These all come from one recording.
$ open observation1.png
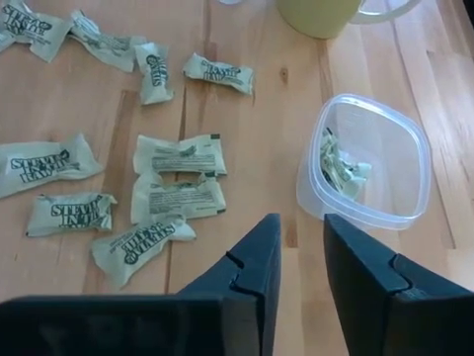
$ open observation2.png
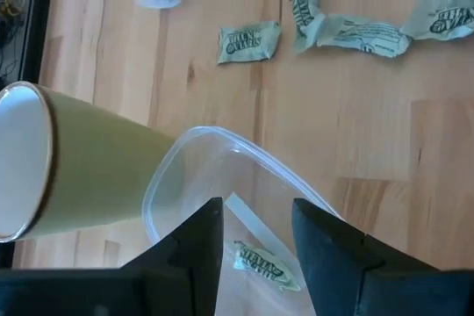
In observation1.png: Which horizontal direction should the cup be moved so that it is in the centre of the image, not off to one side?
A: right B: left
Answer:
B: left
